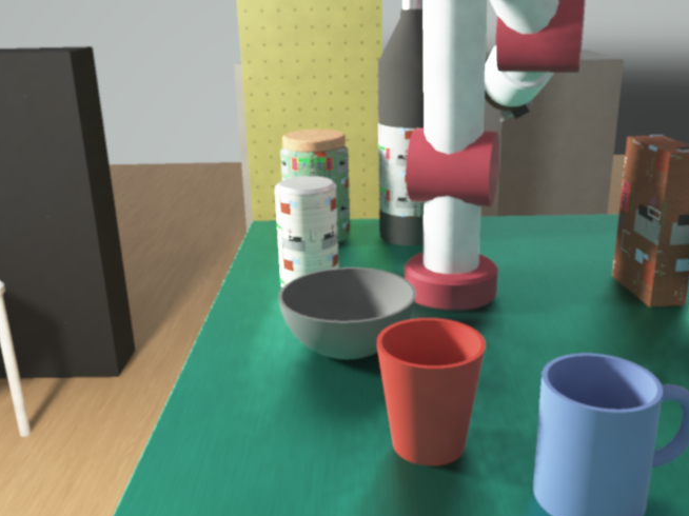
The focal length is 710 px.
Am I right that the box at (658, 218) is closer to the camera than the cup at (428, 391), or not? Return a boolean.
false
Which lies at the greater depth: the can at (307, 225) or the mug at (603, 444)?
the can
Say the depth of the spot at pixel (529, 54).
716 millimeters
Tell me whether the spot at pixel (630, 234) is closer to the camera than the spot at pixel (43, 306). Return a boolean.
true
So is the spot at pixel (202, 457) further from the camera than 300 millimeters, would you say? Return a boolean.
true
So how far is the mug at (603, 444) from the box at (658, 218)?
365 millimeters
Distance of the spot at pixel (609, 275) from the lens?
817 millimeters
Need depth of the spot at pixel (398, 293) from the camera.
685 millimeters
